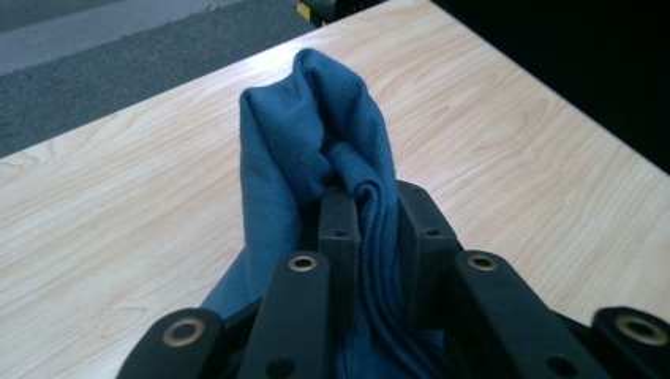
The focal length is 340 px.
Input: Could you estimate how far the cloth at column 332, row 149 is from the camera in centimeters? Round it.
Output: about 10 cm
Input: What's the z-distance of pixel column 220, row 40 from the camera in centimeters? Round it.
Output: about 124 cm
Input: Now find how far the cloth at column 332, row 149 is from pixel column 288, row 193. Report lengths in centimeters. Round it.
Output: about 2 cm
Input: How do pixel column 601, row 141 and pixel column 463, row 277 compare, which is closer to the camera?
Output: pixel column 463, row 277
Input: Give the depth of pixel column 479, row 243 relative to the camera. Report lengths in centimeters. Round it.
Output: about 30 cm
